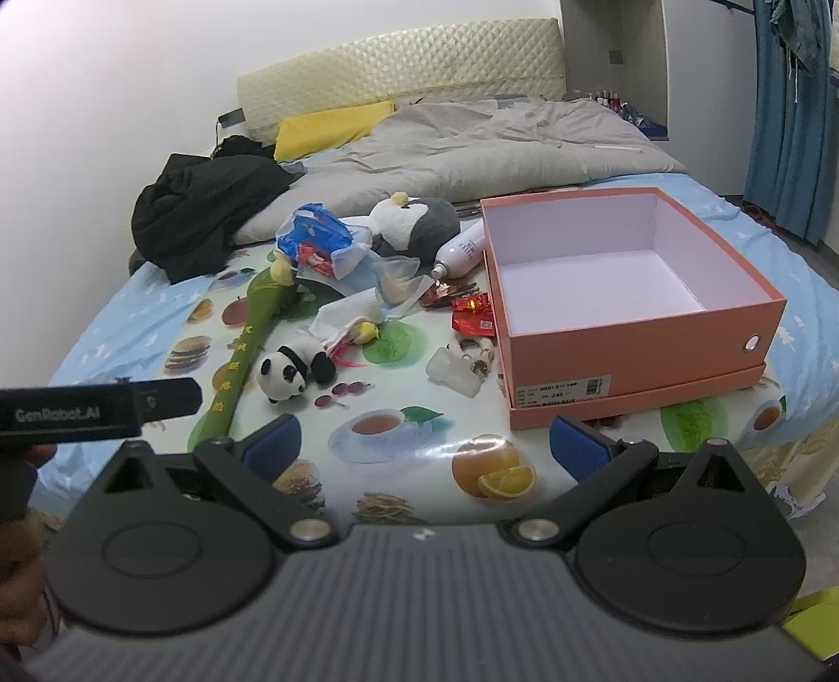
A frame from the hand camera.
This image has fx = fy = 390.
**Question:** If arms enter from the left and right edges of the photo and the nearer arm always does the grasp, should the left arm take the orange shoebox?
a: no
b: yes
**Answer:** a

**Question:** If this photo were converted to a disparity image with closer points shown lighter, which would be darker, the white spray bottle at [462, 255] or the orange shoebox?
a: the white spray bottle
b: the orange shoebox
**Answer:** a

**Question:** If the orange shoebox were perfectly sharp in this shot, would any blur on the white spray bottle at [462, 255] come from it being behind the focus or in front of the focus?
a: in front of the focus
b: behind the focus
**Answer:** b

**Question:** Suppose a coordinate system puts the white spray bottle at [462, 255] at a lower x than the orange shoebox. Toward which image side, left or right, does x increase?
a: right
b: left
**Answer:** a

